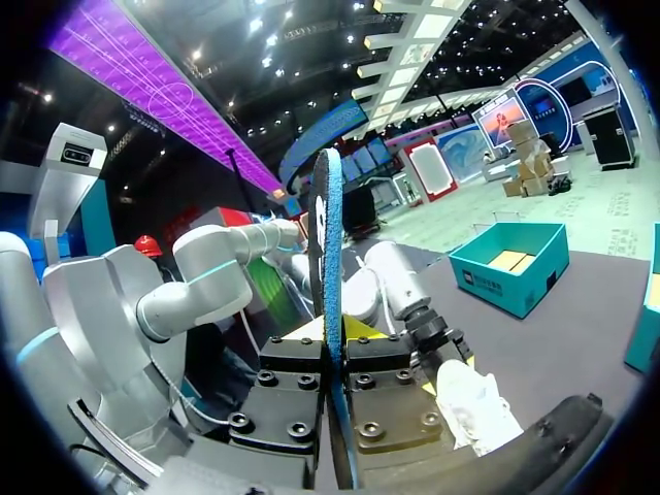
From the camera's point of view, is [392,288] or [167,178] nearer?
[392,288]

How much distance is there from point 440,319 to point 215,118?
7154 mm

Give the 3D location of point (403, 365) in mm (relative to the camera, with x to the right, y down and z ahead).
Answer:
(28, 53, 75)

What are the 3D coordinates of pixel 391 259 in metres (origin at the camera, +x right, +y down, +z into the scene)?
(0.131, 0.051, 0.494)

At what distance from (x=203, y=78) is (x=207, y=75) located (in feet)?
0.45

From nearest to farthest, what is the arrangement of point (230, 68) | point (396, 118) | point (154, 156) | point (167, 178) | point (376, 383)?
point (376, 383)
point (230, 68)
point (154, 156)
point (167, 178)
point (396, 118)

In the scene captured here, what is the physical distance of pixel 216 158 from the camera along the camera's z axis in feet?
22.25

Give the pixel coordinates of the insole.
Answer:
(329, 267)

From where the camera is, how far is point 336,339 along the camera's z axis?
0.292 feet

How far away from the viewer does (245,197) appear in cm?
717.6

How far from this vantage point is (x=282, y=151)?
7.69 m

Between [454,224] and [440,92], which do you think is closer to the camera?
[454,224]

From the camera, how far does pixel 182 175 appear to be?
613.9cm

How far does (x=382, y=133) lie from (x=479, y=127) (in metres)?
3.87

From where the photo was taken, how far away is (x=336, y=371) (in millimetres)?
88

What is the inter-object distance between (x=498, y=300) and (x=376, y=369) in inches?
24.80

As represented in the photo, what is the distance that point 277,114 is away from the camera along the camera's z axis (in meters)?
6.42

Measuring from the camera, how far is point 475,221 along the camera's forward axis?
11.828ft
